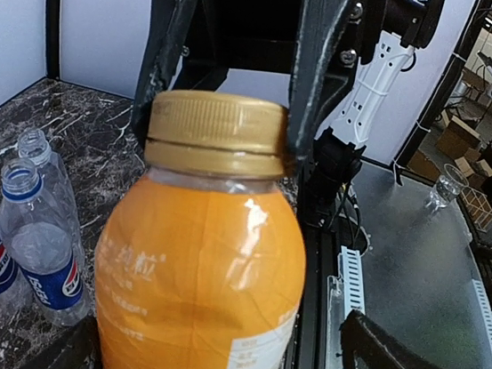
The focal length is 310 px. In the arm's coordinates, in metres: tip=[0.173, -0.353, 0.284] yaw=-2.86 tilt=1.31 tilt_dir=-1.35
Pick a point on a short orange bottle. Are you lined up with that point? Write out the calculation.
Short orange bottle: pixel (200, 254)
Going straight down, the gripper lands at: (223, 333)
Offset right in the image ≈ -0.015 m
Offset up in the image ≈ 0.001 m
Image right, in the arm's axes = (cos(yaw), sin(yaw)) = (cos(-2.86), sin(-2.86)) = (-0.961, -0.278)
Image up, in the arm's axes = (-sin(yaw), cos(yaw)) = (0.278, -0.961)
Move = offset right × image right + offset up × image up = -0.015 × (-0.961, -0.278) + 0.001 × (0.278, -0.961) = (0.015, 0.003) m
Target = tip + move = (0.173, -0.353) + (0.015, 0.003) = (0.188, -0.350) m
Distance to move = √(0.015² + 0.003²) = 0.015 m
Lined up (within 0.02 m)? 0.015 < 0.02, so yes
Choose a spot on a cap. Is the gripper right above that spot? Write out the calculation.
Cap: pixel (202, 131)
Going straight down, the gripper lands at: (223, 333)
Offset right in the image ≈ -0.019 m
Offset up in the image ≈ 0.021 m
Image right, in the arm's axes = (cos(yaw), sin(yaw)) = (cos(-2.86), sin(-2.86)) = (-0.961, -0.278)
Image up, in the arm's axes = (-sin(yaw), cos(yaw)) = (0.278, -0.961)
Move = offset right × image right + offset up × image up = -0.019 × (-0.961, -0.278) + 0.021 × (0.278, -0.961) = (0.024, -0.015) m
Target = tip + move = (0.173, -0.353) + (0.024, -0.015) = (0.197, -0.368) m
Distance to move = √(0.024² + (-0.015)²) = 0.028 m
Lined up (within 0.02 m)? 0.028 ≥ 0.02, so no
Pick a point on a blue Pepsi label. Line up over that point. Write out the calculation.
Blue Pepsi label: pixel (58, 290)
Going straight down, the gripper lands at: (223, 333)
Offset right in the image ≈ -0.116 m
Offset up in the image ≈ 0.080 m
Image right, in the arm's axes = (cos(yaw), sin(yaw)) = (cos(-2.86), sin(-2.86)) = (-0.961, -0.278)
Image up, in the arm's axes = (-sin(yaw), cos(yaw)) = (0.278, -0.961)
Move = offset right × image right + offset up × image up = -0.116 × (-0.961, -0.278) + 0.080 × (0.278, -0.961) = (0.134, -0.045) m
Target = tip + move = (0.173, -0.353) + (0.134, -0.045) = (0.307, -0.398) m
Distance to move = √(0.134² + (-0.045)²) = 0.141 m
Lined up already (within 0.02 m)? 0.141 ≥ 0.02, so no
